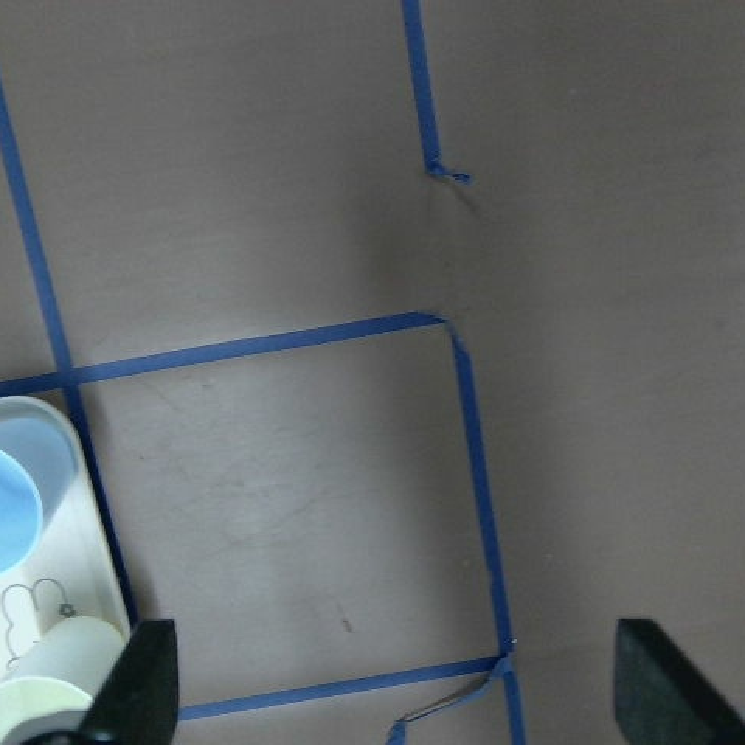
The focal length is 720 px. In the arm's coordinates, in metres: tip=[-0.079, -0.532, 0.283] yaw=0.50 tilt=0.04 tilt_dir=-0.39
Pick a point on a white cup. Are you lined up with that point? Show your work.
White cup: at (58, 679)
Going straight down, the gripper lands at: (357, 399)
Offset right in the image ≈ -0.168 m
Offset up in the image ≈ -0.136 m
Image right, in the arm's axes = (cos(yaw), sin(yaw)) = (cos(0.50), sin(0.50)) = (0.878, 0.479)
Image up, in the arm's axes = (-sin(yaw), cos(yaw)) = (-0.479, 0.878)
Move = offset right × image right + offset up × image up = -0.168 × (0.878, 0.479) + (-0.136) × (-0.479, 0.878) = (-0.082, -0.200) m
Goal = tip + move = (-0.079, -0.532) + (-0.082, -0.200) = (-0.161, -0.732) m
Distance to move = √((-0.082)² + (-0.200)²) = 0.216 m
Lined up (within 0.02 m)? 0.216 ≥ 0.02, so no
